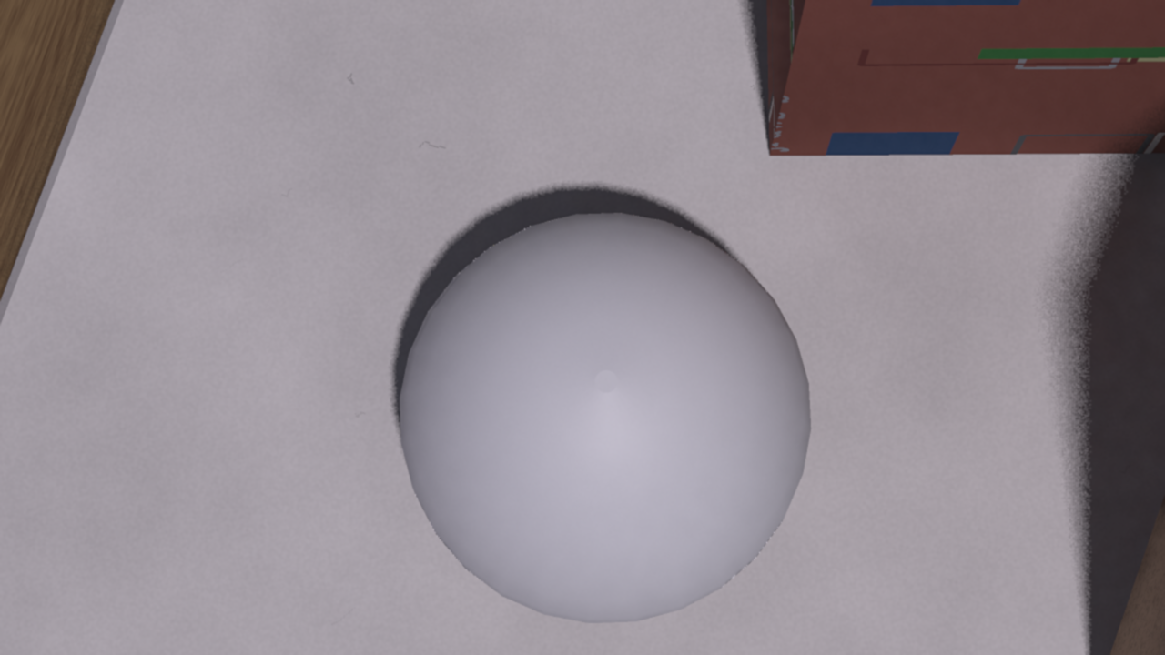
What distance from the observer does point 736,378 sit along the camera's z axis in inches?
18.89

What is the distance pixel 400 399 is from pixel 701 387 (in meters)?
0.054

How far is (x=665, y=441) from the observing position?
18.64 inches

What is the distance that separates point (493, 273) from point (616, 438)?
1.43 inches

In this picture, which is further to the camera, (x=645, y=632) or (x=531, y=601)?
(x=645, y=632)

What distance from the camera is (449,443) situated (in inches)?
19.02

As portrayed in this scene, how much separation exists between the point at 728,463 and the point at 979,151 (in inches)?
3.80

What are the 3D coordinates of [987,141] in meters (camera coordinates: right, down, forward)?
(0.070, -0.032, 0.538)

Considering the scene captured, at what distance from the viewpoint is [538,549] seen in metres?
0.481

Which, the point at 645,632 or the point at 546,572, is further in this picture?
the point at 645,632

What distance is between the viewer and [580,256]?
48.4 cm

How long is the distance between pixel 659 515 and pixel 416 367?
1.87 inches

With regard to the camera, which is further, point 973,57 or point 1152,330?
point 1152,330

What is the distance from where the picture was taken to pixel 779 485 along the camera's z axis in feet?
1.606

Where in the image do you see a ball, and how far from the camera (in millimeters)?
(605, 418), 472 millimeters

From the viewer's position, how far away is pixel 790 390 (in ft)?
1.608

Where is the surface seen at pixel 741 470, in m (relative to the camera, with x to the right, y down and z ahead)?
(0.025, 0.022, 0.480)

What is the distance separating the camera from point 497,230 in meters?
0.546
